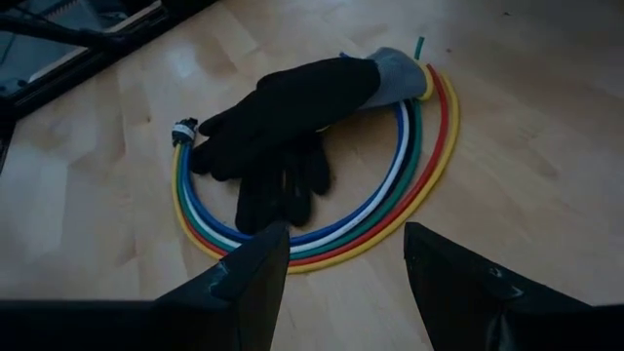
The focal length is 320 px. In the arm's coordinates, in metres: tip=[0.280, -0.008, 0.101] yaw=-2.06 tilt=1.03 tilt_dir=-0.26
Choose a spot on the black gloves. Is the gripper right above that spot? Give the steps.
Black gloves: at (283, 116)
Where the gripper would land: (394, 308)
Gap right in the picture ≈ -0.065 m
Gap up in the picture ≈ 0.148 m
Picture right, in the arm's axes = (cos(yaw), sin(yaw)) = (cos(-2.06), sin(-2.06)) = (-0.470, -0.883)
Picture up, in the arm's axes = (-sin(yaw), cos(yaw)) = (0.883, -0.470)
Move = gap right × picture right + gap up × picture up = -0.065 × (-0.470, -0.883) + 0.148 × (0.883, -0.470) = (0.161, -0.012) m
Goal = tip + move = (0.280, -0.008) + (0.161, -0.012) = (0.441, -0.020) m
Length of the move = √(0.161² + (-0.012)²) = 0.161 m
Lined up (within 0.02 m)? 0.161 ≥ 0.02, so no
